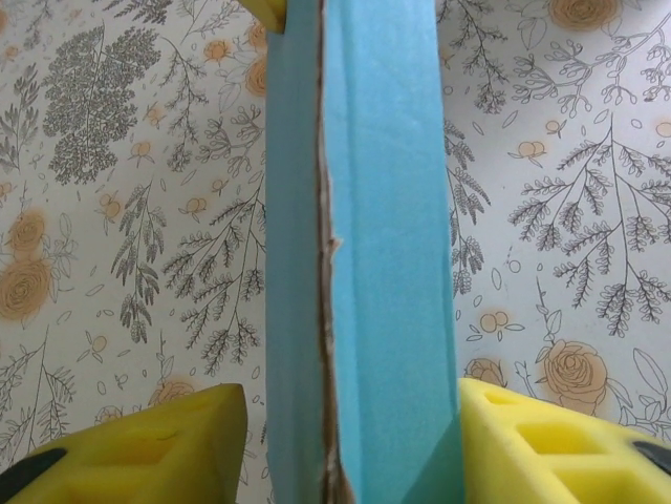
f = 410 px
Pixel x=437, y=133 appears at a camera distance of 0.091 metres.
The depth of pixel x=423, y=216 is 0.086 metres.
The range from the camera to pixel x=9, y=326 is 0.258 metres.
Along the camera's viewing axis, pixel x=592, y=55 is 0.238 metres out.
